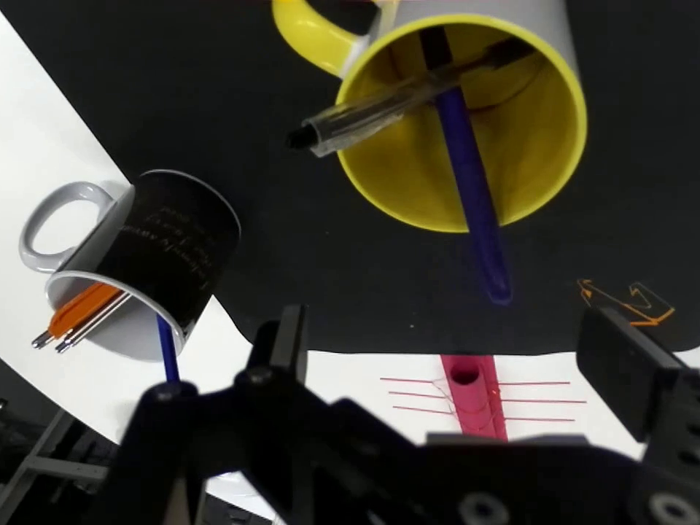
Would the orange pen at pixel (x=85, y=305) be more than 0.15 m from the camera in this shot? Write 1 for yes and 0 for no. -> 1
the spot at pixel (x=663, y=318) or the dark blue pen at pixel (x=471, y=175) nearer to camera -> The dark blue pen at pixel (x=471, y=175) sits closer.
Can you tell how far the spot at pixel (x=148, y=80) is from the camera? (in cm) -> About 31.1 cm.
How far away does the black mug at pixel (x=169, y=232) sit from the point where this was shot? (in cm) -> I'd say 32.0 cm.
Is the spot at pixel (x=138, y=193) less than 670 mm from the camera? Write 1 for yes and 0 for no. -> 1
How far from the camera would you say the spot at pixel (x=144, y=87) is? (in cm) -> I'd say 31.6 cm.
